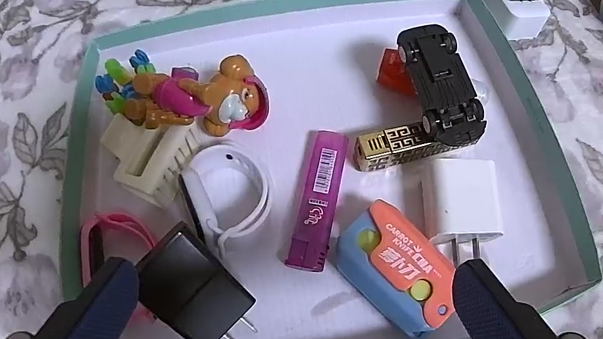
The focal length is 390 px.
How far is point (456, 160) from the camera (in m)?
0.193
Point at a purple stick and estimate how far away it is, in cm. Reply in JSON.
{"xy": [319, 197], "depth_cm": 20.4}
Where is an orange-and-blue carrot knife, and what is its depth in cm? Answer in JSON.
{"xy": [401, 278], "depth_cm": 17.4}
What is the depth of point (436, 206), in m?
0.187
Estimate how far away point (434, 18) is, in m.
0.277
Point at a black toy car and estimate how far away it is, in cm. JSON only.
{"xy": [443, 83], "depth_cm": 20.0}
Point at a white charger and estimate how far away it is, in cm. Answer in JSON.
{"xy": [462, 200], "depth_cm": 18.3}
